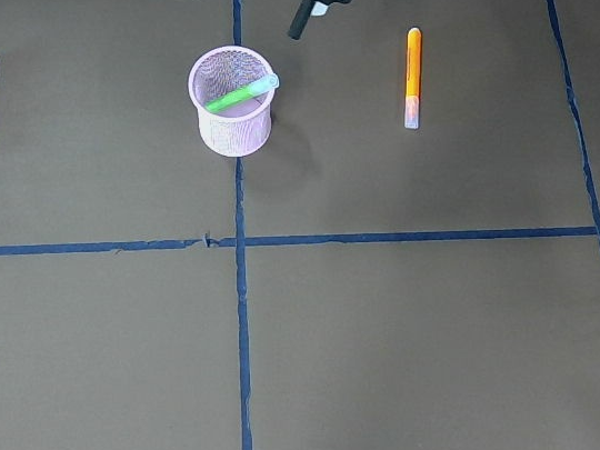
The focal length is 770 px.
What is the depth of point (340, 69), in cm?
92.9
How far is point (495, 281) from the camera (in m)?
0.830
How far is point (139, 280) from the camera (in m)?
0.813
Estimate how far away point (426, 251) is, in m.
0.841
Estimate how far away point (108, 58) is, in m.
0.920
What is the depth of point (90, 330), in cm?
78.9
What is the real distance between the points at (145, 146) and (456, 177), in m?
0.358
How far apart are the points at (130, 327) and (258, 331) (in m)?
0.132
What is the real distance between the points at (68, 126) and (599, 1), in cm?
68.0
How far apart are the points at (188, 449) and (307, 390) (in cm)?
12.9
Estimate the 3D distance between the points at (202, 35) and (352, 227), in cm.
30.0
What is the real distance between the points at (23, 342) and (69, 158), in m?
0.207
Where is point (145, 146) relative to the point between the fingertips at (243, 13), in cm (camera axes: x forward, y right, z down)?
22.5, -12.8, 11.1
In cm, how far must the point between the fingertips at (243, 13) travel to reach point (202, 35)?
29.3
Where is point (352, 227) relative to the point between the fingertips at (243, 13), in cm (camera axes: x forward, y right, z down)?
19.5, 10.8, 20.1
